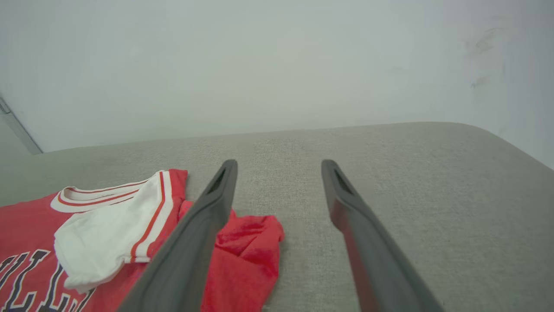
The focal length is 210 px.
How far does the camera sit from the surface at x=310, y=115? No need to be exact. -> Approximately 58 cm.
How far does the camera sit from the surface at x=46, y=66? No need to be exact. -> Approximately 56 cm.
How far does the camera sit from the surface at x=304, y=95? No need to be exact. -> Approximately 55 cm.
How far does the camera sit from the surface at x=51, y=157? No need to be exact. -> Approximately 46 cm.
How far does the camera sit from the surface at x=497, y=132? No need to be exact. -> Approximately 57 cm.
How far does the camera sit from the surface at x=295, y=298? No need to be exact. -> Approximately 17 cm.
